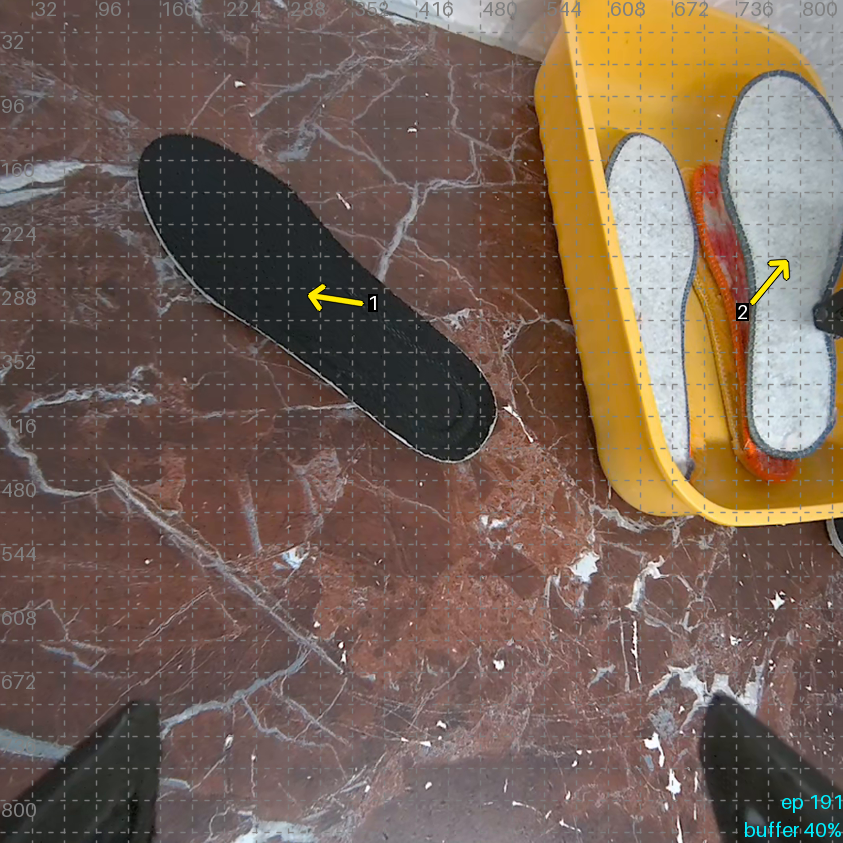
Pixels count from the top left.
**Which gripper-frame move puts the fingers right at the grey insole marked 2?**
Right by 9.5 inches, up by 0.5 inches, forward by 12.3 inches

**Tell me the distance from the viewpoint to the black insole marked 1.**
Roughly 11.8 inches

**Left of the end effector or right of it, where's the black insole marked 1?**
Left

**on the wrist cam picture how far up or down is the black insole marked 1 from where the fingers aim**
Up by 0.5 inches

